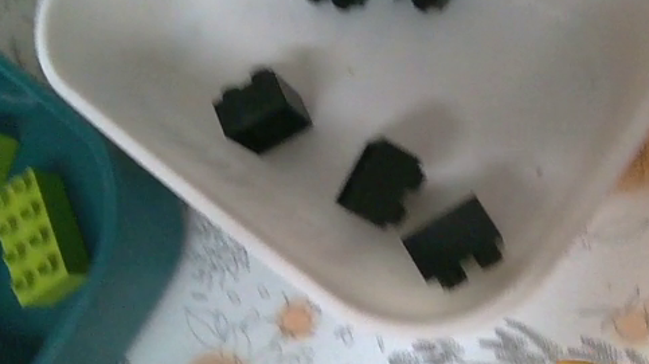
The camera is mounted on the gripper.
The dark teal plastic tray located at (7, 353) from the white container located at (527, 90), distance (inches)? 11.6
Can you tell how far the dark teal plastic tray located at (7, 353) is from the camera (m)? 0.276
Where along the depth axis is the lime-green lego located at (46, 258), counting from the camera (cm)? 25.3
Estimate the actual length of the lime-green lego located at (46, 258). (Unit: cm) 6.8
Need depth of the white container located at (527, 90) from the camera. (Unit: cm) 22.4
